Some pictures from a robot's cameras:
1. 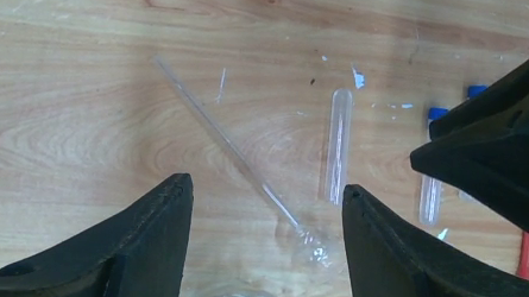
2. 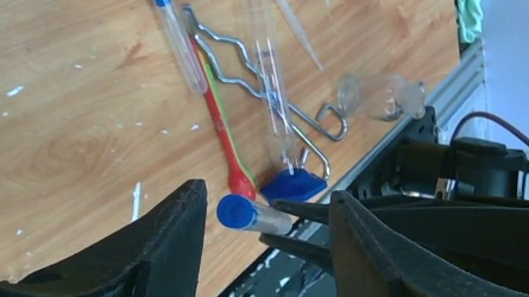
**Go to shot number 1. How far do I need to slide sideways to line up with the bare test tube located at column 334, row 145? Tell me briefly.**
Something like 0.043 metres right.

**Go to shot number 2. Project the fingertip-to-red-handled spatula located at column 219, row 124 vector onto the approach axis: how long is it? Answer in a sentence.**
The red-handled spatula located at column 219, row 124 is 0.150 metres ahead.

